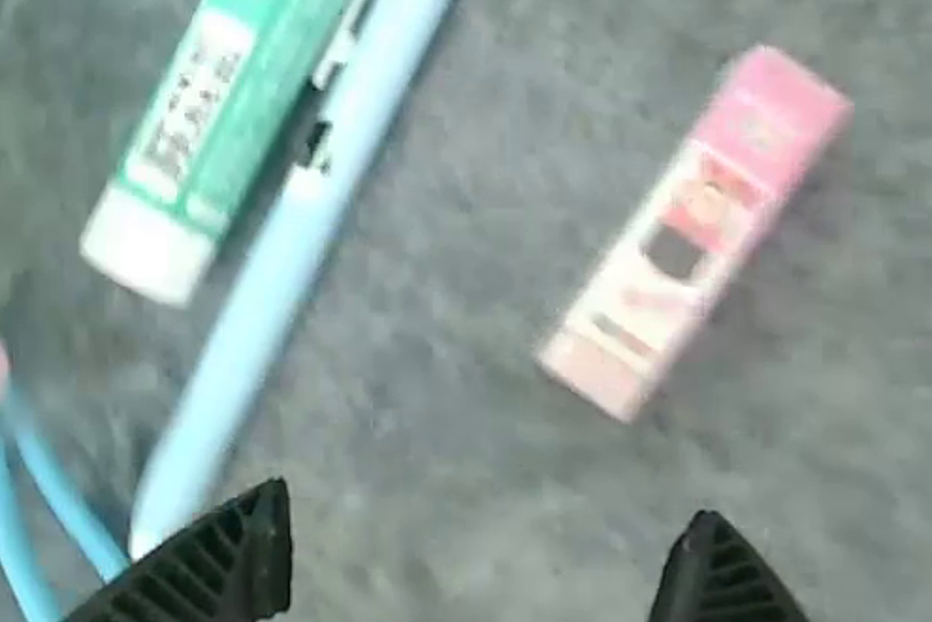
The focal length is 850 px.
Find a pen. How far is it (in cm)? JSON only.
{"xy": [307, 206], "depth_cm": 14.6}
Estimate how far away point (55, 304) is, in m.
0.156
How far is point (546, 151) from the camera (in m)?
0.149
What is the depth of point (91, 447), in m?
0.158
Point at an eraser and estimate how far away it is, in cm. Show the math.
Position in the image: (690, 234)
Edges: (576, 392), (806, 68)
Apparent size = √((806 - 576)² + (392 - 68)²) = 397 px
True size ≈ 6.3 cm
Depth = focal length · true size / apparent size = 850 · 6.3 / 397 = 13.5 cm
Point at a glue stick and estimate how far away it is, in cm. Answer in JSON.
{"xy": [236, 104], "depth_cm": 14.0}
